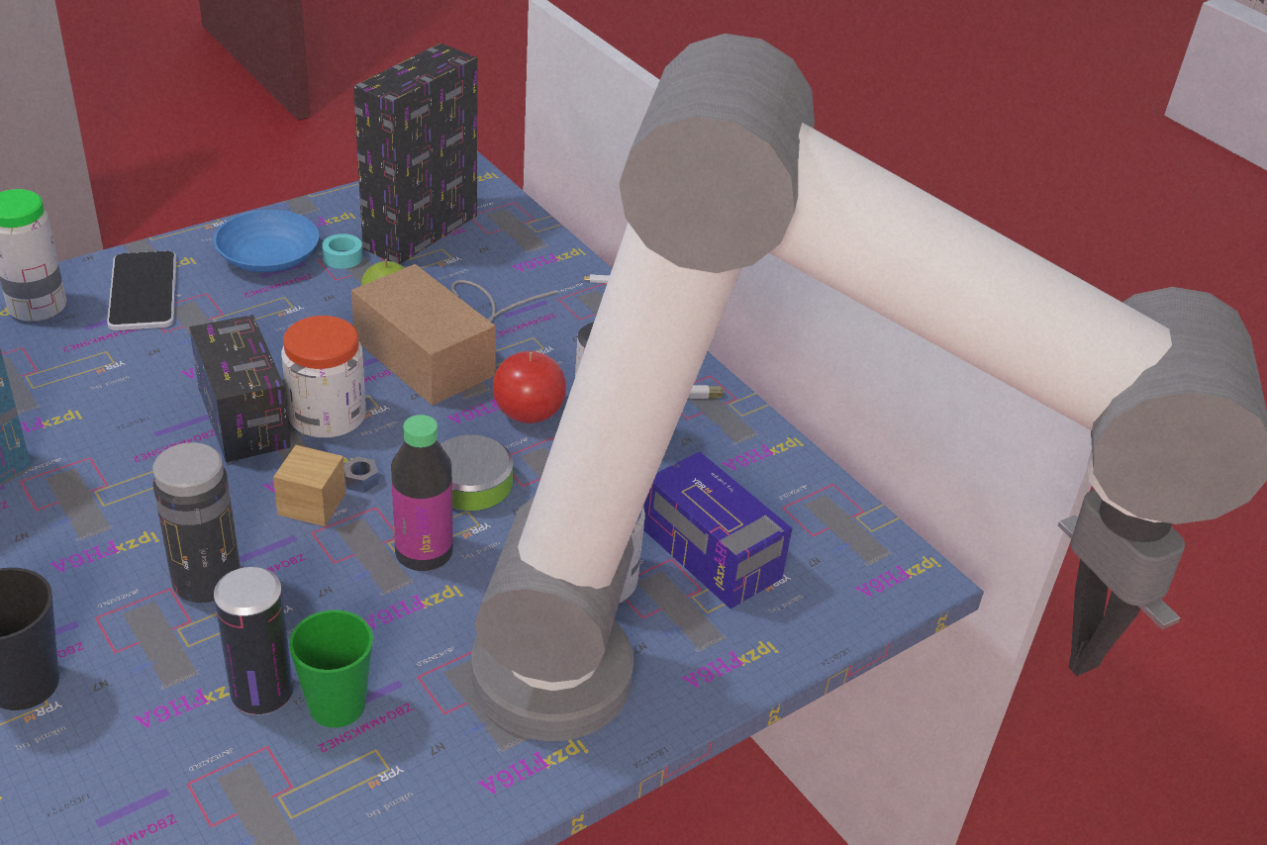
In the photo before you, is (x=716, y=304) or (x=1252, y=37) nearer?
(x=716, y=304)

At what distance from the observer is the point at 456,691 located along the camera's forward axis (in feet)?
4.145

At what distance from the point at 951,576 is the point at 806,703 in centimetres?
21.5

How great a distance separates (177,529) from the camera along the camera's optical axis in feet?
4.112

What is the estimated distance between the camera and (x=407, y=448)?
1.295m

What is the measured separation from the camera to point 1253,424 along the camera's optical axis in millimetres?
883

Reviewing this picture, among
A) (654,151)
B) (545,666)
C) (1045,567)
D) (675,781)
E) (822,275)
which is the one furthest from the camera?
(675,781)

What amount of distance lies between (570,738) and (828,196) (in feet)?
1.840

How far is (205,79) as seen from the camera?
3.462 metres

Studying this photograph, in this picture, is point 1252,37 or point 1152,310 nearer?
point 1152,310

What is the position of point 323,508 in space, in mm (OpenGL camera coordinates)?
(-300, -83, -1391)

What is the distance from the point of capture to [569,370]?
5.327ft

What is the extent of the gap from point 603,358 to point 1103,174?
2.738m

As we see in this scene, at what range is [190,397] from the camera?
1540mm

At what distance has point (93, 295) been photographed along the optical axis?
166.6 centimetres

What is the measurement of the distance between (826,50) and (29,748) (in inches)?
122.31

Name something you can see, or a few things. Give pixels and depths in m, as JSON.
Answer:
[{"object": "bottle", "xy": [422, 498], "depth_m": 1.310}]

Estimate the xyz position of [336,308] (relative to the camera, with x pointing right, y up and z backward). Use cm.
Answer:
(-34.8, 13.4, -168.1)
